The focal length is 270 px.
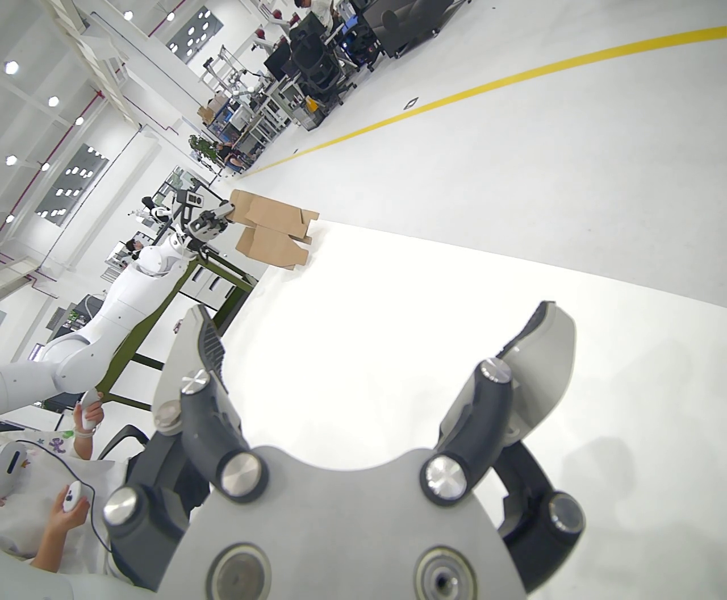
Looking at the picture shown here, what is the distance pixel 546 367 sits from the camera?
0.07 metres

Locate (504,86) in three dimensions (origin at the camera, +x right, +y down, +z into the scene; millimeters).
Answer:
(885, -1186, 1594)

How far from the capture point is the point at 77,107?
4778mm

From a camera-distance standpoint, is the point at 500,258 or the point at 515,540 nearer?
the point at 515,540

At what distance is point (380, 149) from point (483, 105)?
34.67 inches

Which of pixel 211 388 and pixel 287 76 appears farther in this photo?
pixel 287 76

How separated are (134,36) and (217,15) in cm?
174.9

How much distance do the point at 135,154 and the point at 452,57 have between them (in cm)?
601.4

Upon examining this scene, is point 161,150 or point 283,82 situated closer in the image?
point 283,82

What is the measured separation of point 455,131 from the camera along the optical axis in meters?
1.69

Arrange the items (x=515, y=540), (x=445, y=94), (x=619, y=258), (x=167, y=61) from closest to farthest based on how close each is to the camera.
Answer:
(x=515, y=540) < (x=619, y=258) < (x=445, y=94) < (x=167, y=61)

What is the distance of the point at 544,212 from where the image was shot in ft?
3.30

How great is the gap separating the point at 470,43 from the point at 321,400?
9.924 feet

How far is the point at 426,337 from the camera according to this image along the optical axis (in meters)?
0.34

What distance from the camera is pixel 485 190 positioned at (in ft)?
4.18

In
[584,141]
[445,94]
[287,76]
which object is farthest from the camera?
[287,76]

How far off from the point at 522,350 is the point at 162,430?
0.338 feet

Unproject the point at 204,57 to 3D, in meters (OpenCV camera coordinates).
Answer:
(-3.087, -4.447, 5.130)

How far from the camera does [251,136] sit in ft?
16.61

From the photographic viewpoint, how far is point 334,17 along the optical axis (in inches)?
122.98

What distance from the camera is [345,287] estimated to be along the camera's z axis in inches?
20.33

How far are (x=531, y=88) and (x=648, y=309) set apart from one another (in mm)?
1763

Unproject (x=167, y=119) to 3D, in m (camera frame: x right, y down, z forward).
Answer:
(-3.872, -3.243, 5.250)
